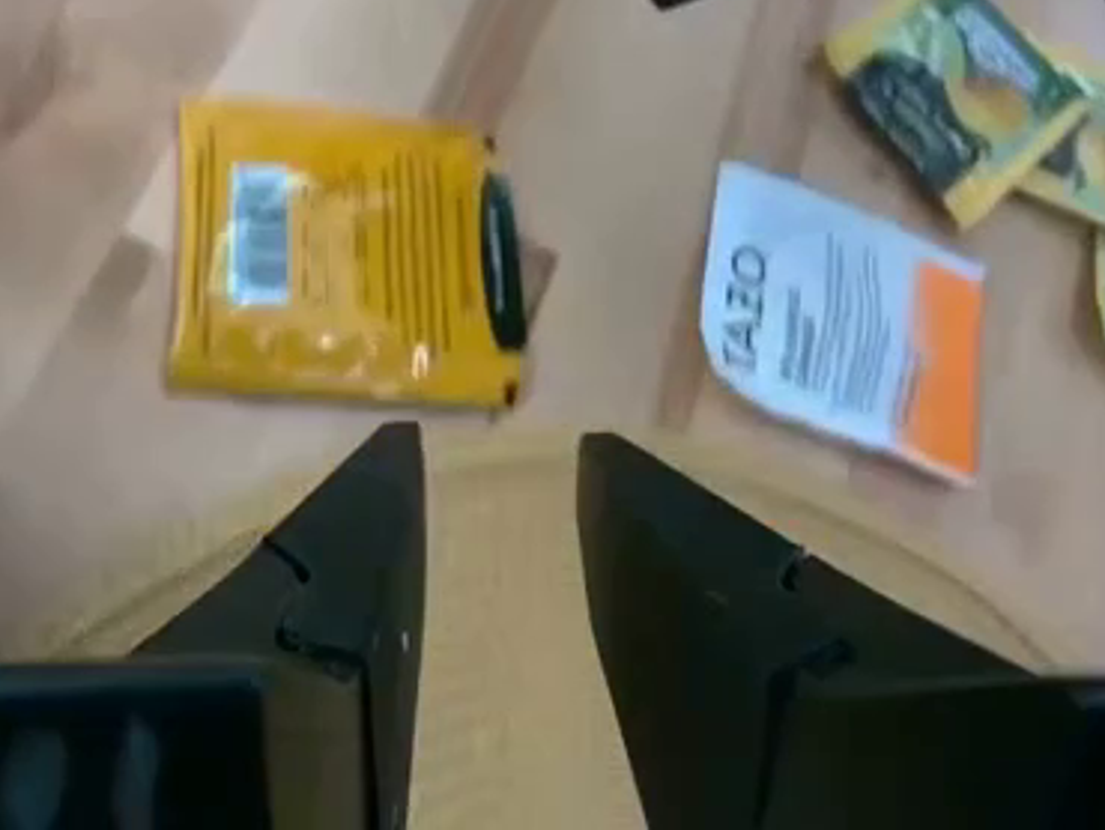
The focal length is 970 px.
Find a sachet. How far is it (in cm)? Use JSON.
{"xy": [344, 255], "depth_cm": 20.3}
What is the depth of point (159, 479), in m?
0.180
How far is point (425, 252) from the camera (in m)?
0.209
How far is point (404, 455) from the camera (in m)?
0.097
